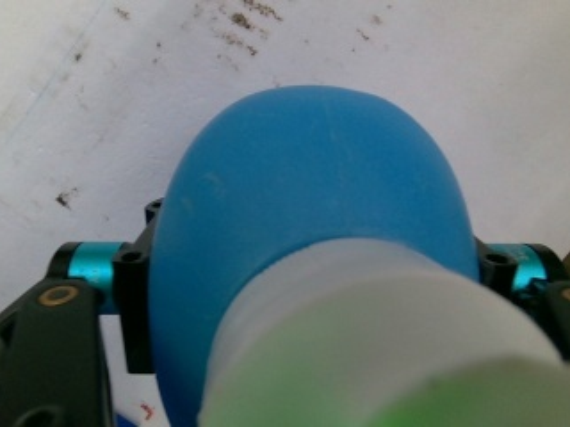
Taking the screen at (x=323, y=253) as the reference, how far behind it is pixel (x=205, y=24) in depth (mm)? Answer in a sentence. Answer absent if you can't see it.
absent
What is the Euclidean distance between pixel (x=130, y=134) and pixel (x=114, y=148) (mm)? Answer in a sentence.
The segment joining pixel (x=130, y=134) and pixel (x=114, y=148) has a length of 12 millimeters.
